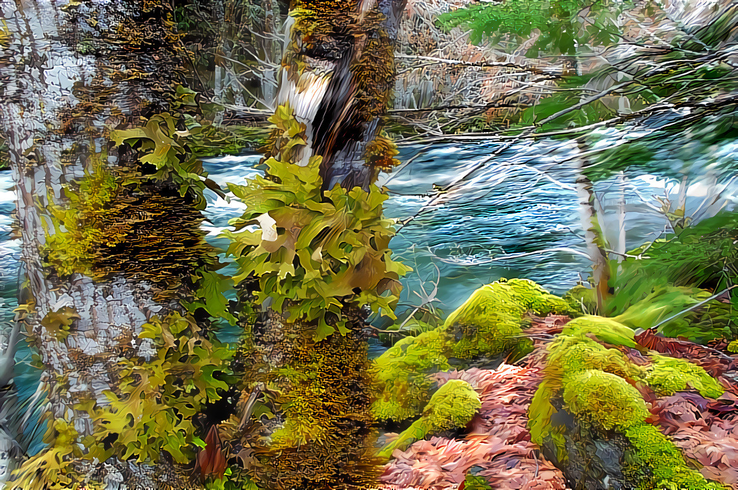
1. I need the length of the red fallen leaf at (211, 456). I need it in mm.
90 mm
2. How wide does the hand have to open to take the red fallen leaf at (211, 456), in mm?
49 mm
